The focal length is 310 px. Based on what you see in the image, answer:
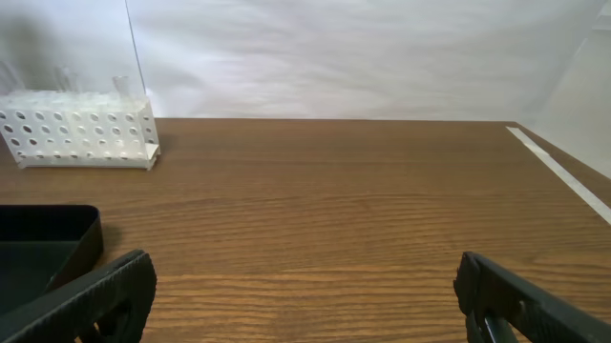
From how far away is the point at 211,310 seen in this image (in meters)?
0.269

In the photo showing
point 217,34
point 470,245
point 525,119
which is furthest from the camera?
point 525,119

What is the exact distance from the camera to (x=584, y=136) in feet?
1.933

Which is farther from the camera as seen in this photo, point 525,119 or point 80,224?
point 525,119

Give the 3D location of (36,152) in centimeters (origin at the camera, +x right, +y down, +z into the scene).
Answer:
(-36.5, -3.0, 41.9)

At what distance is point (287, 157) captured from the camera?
1.639 ft

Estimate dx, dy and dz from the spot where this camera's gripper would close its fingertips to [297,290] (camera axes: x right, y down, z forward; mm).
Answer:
(-8, 80, 195)

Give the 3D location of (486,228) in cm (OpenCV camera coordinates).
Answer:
(22.4, 6.6, 38.4)

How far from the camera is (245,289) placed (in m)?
0.290

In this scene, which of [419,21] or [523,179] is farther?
[419,21]

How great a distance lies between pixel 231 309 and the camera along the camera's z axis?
271 mm

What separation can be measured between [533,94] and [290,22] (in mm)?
535

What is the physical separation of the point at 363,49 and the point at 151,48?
372 mm

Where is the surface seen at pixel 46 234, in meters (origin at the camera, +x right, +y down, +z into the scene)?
(-0.268, 0.062, 0.318)

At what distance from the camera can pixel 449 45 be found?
22.88 inches

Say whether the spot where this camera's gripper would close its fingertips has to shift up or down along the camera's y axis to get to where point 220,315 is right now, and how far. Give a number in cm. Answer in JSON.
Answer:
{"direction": "down", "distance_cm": 9.2}

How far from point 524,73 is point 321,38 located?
42.8 centimetres

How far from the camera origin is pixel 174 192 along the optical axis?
0.406 metres

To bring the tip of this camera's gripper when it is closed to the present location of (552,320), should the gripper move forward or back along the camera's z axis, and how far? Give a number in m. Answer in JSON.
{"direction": "back", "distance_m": 0.038}

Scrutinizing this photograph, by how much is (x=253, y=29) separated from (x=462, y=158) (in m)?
0.422

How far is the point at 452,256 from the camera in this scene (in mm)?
340

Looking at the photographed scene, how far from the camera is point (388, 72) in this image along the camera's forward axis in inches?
23.58

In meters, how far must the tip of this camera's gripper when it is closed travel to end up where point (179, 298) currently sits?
0.227

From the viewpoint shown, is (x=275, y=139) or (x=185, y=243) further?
(x=275, y=139)

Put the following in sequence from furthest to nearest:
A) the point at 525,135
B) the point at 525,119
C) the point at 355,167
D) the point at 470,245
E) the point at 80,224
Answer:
the point at 525,119
the point at 525,135
the point at 355,167
the point at 470,245
the point at 80,224

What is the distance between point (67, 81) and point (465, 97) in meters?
0.762

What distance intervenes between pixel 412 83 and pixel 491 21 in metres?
0.168
